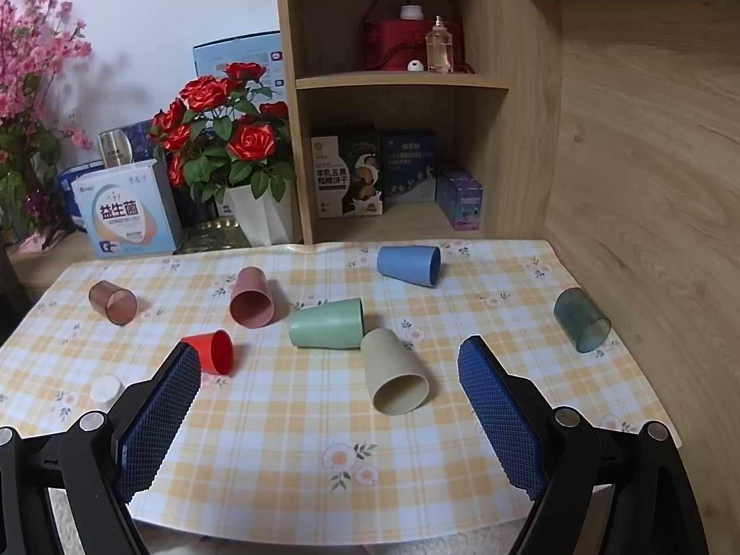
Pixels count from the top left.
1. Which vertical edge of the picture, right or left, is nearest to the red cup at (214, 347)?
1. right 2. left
2
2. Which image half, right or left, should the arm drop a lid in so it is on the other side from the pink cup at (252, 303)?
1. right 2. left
1
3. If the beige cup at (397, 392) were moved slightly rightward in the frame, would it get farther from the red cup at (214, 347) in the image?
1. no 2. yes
2
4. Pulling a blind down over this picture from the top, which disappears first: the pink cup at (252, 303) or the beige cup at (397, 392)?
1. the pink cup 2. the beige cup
1
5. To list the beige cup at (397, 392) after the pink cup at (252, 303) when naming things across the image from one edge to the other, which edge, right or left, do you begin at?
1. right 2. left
2
